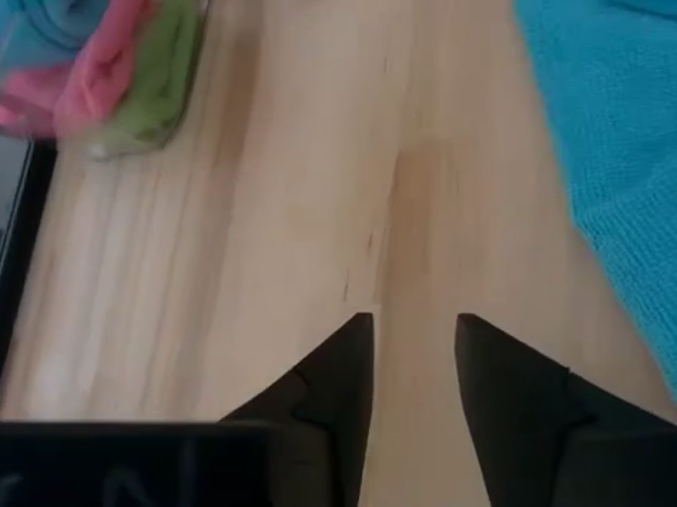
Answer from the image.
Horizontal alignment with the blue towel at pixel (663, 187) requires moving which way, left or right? right
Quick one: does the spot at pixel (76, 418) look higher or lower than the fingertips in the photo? lower
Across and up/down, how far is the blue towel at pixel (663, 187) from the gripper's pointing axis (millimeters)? right by 76 millimeters; up by 29 millimeters
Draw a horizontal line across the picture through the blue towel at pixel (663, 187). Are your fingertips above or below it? below
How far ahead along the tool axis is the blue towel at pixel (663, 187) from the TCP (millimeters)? 42 millimeters
